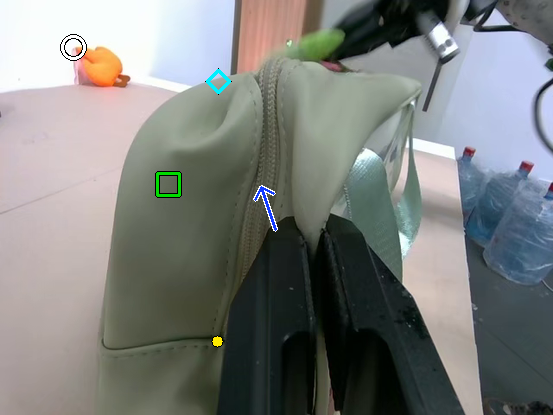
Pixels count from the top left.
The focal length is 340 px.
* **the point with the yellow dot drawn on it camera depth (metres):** 0.105
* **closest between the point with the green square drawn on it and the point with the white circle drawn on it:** point with the green square drawn on it
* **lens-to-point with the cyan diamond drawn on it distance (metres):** 0.111
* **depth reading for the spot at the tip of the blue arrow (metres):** 0.100
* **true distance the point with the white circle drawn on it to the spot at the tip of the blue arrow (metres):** 0.778
